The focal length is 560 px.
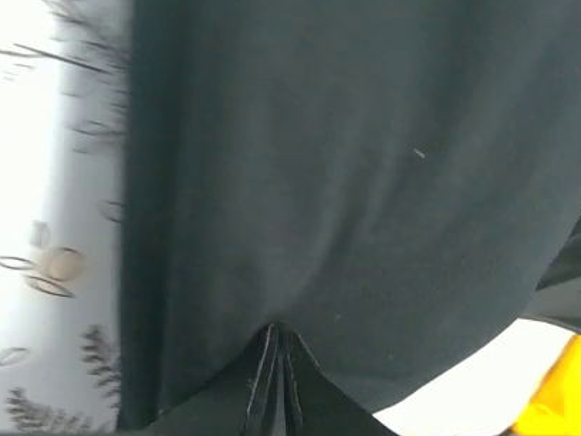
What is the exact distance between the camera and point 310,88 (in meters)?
0.12

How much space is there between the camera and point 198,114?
0.344 feet

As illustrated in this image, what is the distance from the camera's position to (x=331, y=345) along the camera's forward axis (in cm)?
16.9

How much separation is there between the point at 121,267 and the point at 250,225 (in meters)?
0.03

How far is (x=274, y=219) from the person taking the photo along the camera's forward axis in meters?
0.13

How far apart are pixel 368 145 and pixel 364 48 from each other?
2.4 centimetres

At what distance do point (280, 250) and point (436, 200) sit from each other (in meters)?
0.06

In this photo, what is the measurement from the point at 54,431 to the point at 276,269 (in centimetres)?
6.3

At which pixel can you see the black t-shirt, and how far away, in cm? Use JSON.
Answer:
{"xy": [405, 141], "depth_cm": 14.9}

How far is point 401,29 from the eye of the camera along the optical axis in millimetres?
129

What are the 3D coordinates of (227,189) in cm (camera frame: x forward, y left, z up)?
(11.5, 1.3, 0.6)

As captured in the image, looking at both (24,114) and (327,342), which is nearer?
(24,114)

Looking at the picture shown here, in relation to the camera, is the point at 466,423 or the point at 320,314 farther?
the point at 466,423

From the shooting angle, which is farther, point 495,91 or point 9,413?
point 495,91

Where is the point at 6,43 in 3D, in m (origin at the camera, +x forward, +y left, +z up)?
(0.079, 0.040, 0.024)

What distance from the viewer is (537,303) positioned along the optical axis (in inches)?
9.79

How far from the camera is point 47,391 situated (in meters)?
0.12

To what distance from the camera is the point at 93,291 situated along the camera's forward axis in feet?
0.36
